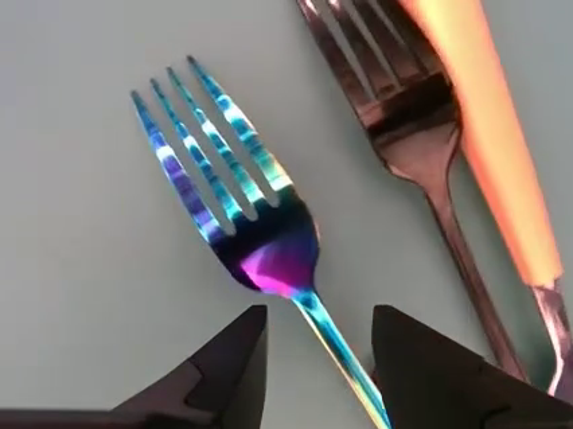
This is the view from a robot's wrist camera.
Operator: Based on the image, should the gripper go right or left to line up with the orange-handled fork located at <452, 20>?
Robot: Right.
Operator: If you use the blue-teal fork located at <266, 248> as a reference, is the dark fork located at <406, 112> on the left or the right in the photo?
Robot: Right.
Operator: Which vertical direction in the frame gets the orange-handled fork located at <452, 20> over to the blue-teal fork located at <266, 248>?
Robot: Down.
Operator: what vertical direction in the picture gets the gripper away from the dark fork located at <406, 112>, down or up?
Robot: Down.
